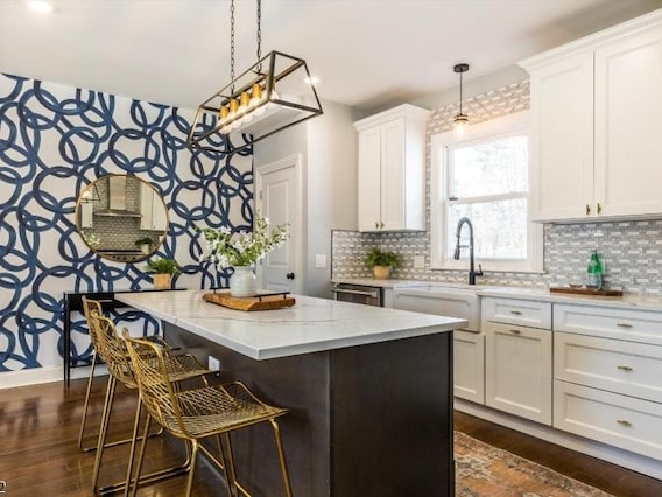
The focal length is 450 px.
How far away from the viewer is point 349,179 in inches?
185

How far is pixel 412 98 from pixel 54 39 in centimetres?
308

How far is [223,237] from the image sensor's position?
2475 millimetres

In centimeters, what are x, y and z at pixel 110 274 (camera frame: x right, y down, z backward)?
(-218, 26, -435)

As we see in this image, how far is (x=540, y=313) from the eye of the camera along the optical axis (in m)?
2.87

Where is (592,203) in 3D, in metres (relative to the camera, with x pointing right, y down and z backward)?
(1.63, -0.28, -2.86)

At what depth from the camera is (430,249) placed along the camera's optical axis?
4.30 m

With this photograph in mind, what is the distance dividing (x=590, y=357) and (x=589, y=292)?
1.53ft

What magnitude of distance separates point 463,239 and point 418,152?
931 millimetres

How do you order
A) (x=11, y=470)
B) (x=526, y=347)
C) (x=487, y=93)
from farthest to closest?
(x=487, y=93), (x=526, y=347), (x=11, y=470)

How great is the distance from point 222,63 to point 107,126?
59.5 inches

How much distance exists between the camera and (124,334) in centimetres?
177

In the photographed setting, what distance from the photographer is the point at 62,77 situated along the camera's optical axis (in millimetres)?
3901

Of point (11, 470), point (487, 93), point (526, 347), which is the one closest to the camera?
point (11, 470)

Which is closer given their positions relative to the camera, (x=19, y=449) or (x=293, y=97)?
(x=19, y=449)

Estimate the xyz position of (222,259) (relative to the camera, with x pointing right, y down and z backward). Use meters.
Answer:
(-0.59, 0.06, -2.42)

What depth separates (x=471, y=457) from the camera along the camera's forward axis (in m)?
2.60

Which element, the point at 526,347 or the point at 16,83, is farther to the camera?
the point at 16,83

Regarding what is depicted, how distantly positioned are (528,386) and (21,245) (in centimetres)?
423

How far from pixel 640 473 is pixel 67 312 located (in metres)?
4.32

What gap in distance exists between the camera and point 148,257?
457 centimetres

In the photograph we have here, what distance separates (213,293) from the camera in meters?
2.92

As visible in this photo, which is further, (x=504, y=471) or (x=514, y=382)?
(x=514, y=382)
